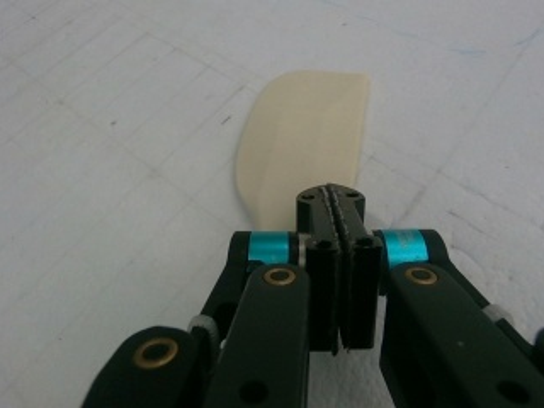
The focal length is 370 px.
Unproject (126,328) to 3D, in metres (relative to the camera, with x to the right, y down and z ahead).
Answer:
(-0.041, 0.035, 0.106)

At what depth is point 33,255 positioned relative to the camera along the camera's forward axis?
12.0cm

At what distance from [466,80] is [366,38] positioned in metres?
0.04

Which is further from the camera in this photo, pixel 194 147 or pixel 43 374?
pixel 194 147

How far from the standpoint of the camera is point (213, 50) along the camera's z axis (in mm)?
155

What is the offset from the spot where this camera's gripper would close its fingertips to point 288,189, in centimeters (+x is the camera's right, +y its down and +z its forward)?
(-0.9, -1.1, 0.8)

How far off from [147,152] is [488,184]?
0.378 feet

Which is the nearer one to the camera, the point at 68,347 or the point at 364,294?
the point at 364,294

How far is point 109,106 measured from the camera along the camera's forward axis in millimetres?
147

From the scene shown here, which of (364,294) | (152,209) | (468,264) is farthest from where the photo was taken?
(152,209)

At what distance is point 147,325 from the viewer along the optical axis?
105mm

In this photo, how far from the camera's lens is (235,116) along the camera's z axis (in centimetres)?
13.7

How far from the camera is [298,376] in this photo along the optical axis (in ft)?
0.15

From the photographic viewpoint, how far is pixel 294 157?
126 mm

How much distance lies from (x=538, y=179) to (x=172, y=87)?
5.25 inches

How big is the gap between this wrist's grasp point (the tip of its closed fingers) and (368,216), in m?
0.02

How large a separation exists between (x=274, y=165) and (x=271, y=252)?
0.181ft

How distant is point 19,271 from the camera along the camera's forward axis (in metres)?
0.12

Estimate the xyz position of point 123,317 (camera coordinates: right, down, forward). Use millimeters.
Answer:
(-42, 32, 107)

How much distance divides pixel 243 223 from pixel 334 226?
43 millimetres

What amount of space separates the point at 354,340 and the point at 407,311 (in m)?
0.02

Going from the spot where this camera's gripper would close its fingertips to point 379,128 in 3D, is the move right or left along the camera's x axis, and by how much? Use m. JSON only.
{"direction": "right", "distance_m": 0.024}

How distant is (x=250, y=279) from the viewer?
6.5 centimetres

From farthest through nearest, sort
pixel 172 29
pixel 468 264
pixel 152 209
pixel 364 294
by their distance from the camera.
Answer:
pixel 172 29 → pixel 152 209 → pixel 468 264 → pixel 364 294

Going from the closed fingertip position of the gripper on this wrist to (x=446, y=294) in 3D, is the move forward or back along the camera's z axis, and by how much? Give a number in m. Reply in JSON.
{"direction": "back", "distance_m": 0.052}

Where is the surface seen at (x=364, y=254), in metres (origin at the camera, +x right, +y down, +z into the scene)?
(0.018, 0.010, 0.071)

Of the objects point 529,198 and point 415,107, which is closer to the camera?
point 529,198
